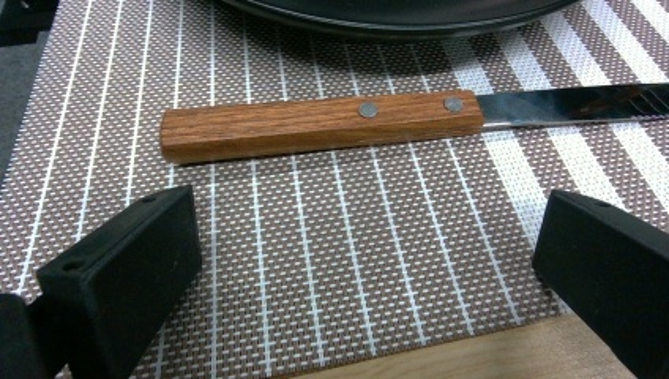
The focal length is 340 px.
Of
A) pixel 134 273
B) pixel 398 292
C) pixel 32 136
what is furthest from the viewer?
pixel 32 136

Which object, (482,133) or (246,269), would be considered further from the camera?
(482,133)

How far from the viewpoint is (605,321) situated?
0.067m

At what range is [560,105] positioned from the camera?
0.387ft

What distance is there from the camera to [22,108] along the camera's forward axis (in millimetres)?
889

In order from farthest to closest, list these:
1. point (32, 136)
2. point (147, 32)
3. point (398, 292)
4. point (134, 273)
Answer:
point (147, 32), point (32, 136), point (398, 292), point (134, 273)

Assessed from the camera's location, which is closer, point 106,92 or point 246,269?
point 246,269

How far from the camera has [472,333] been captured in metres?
0.087

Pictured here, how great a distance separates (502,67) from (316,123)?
0.079 meters

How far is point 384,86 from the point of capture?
4.88 inches

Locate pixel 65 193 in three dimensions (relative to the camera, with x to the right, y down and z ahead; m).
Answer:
(-0.081, 0.001, 0.103)

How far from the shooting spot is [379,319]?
0.089 m

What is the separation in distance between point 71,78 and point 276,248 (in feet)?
0.333

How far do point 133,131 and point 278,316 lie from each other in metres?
0.078

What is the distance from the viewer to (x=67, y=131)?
4.45 inches

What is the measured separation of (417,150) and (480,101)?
2.8cm

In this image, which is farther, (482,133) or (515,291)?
(482,133)

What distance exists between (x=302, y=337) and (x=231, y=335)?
1.8 centimetres

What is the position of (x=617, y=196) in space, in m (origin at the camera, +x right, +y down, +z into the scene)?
(0.088, 0.002, 0.105)

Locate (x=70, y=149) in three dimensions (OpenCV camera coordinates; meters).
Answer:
(-0.086, -0.013, 0.110)

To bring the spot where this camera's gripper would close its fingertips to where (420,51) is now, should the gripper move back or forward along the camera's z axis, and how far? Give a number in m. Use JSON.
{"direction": "forward", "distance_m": 0.019}

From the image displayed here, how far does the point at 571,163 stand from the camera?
4.35 inches

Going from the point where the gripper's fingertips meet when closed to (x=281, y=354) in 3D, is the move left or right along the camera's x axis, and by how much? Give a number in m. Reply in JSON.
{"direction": "left", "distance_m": 0.023}

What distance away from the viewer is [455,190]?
4.16 inches

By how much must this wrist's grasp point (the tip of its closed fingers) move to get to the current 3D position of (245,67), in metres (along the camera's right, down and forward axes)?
(-0.043, -0.053, 0.014)

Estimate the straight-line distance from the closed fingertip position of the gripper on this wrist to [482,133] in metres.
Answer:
0.048

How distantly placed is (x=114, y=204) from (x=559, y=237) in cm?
11.9
